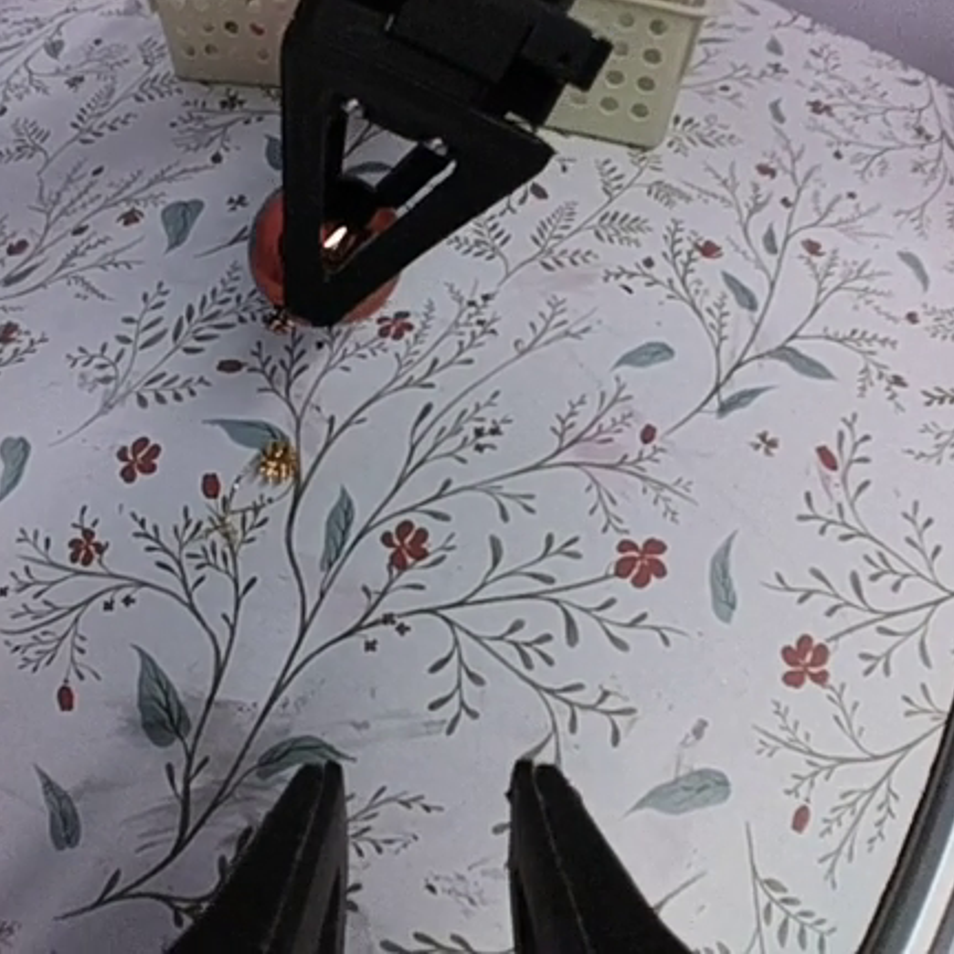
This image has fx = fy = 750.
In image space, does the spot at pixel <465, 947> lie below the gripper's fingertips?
yes
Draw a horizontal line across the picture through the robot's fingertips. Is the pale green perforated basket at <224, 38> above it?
yes
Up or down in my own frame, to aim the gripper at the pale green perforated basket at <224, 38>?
up
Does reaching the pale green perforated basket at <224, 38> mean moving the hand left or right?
left
